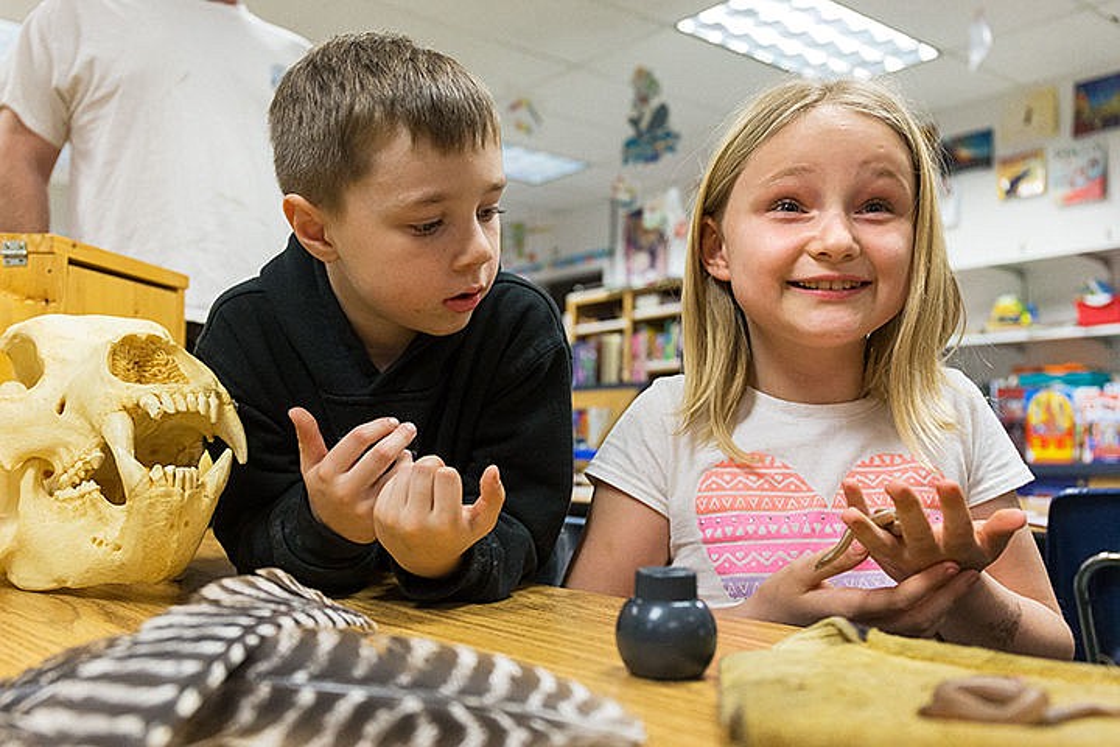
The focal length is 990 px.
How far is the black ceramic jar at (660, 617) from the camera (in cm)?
54.0
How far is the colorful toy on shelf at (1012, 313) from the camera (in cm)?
517.6
